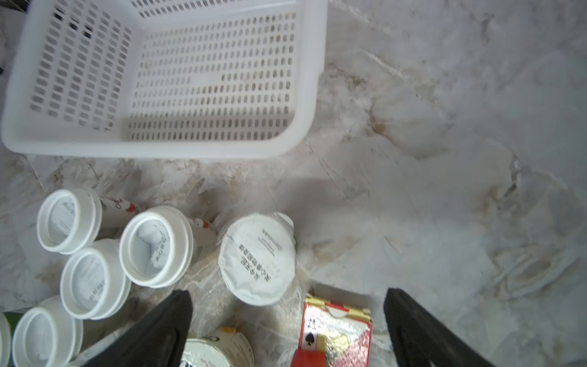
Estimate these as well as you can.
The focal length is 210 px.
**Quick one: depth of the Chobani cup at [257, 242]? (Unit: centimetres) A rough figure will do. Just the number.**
18

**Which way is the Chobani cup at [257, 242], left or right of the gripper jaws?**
left

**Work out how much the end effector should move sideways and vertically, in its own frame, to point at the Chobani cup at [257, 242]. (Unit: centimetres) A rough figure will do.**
left: 3, down: 4

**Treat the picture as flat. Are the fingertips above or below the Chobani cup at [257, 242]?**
below

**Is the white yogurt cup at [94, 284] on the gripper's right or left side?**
left

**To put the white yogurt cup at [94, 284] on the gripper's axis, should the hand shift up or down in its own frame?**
down

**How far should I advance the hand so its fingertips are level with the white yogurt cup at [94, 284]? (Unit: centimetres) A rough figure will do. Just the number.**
8

